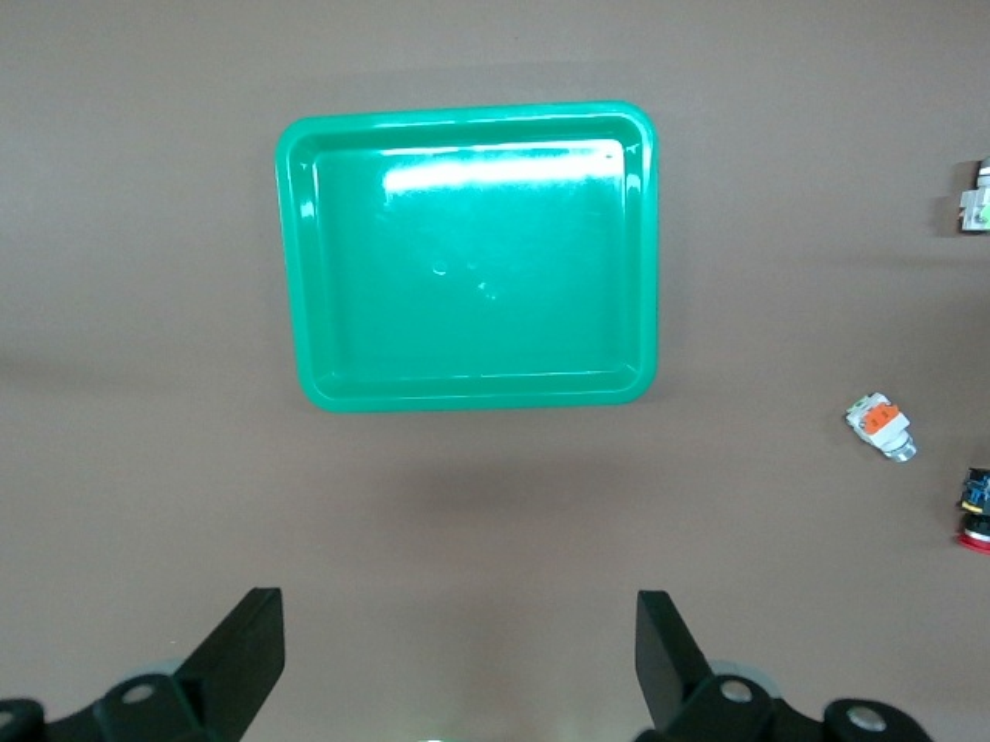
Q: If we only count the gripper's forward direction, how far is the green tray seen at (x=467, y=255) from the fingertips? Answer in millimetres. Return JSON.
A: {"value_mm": 410}
